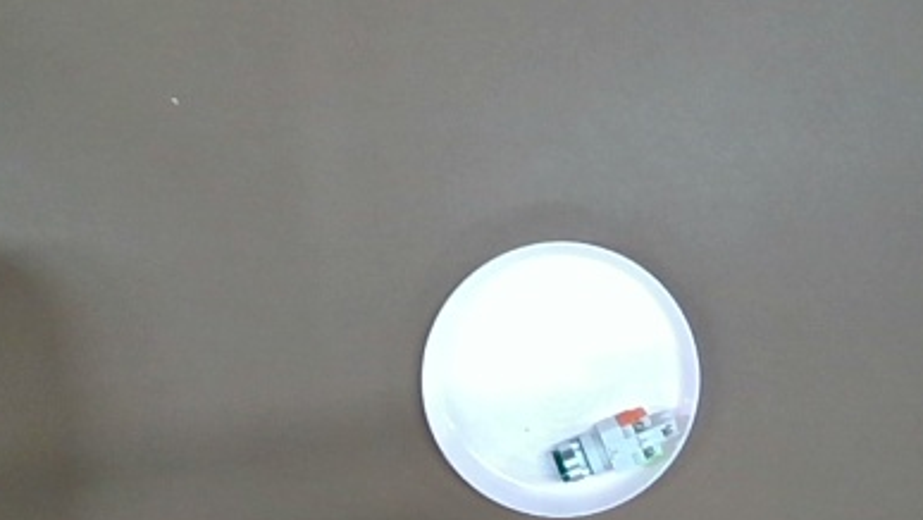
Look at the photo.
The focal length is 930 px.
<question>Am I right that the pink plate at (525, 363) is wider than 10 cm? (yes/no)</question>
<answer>Yes.</answer>
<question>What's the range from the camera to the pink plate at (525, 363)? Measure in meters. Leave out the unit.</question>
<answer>0.626</answer>
